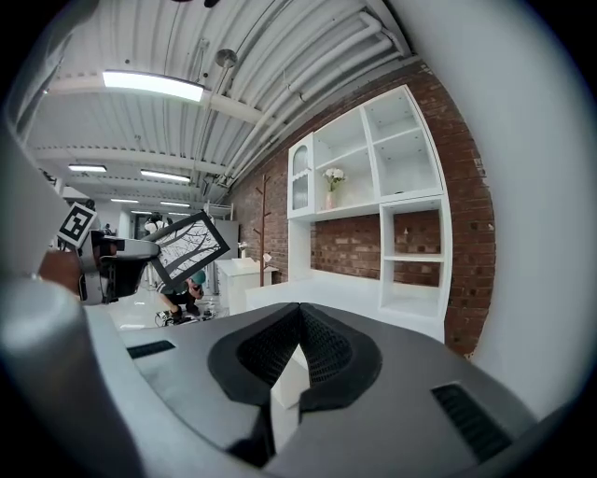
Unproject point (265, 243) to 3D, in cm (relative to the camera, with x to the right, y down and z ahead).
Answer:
(-50.4, 13.8, 208.4)

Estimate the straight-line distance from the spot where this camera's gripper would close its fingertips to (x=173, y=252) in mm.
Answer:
265

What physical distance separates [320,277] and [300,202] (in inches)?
25.13

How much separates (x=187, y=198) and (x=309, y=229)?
18.384ft

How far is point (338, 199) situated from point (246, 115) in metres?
1.723

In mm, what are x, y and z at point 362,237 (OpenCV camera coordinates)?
(463, 26, 977)

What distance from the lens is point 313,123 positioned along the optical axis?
139.7 centimetres

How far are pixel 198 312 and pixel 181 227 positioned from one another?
212.7cm

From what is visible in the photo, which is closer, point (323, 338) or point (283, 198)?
point (323, 338)

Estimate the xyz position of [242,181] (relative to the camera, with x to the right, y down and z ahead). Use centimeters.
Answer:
(-132.6, -124.5, 311.1)

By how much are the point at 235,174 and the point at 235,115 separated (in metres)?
1.468

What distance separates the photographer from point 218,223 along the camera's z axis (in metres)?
2.643

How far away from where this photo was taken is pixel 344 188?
1.017 meters

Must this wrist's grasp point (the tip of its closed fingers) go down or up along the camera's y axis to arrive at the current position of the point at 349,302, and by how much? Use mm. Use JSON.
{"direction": "down", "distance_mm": 314}

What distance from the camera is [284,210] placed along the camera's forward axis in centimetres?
173.6

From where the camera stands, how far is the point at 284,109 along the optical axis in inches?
52.25

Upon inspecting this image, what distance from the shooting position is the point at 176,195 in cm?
423.7

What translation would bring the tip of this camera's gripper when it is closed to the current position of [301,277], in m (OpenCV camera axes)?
(0.032, 0.325, 1.081)

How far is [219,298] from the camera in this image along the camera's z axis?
210.2 centimetres

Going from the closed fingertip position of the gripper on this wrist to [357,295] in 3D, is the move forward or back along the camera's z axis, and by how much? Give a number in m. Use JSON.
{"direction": "forward", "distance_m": 0.669}

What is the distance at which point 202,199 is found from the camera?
4.413 metres

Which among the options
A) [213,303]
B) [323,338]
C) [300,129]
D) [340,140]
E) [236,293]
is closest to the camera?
[323,338]

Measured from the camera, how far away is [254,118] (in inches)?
61.98

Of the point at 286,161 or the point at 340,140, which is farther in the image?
the point at 286,161

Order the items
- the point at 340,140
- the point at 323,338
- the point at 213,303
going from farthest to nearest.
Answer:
1. the point at 213,303
2. the point at 340,140
3. the point at 323,338

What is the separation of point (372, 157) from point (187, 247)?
833mm

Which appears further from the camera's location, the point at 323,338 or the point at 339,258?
the point at 339,258
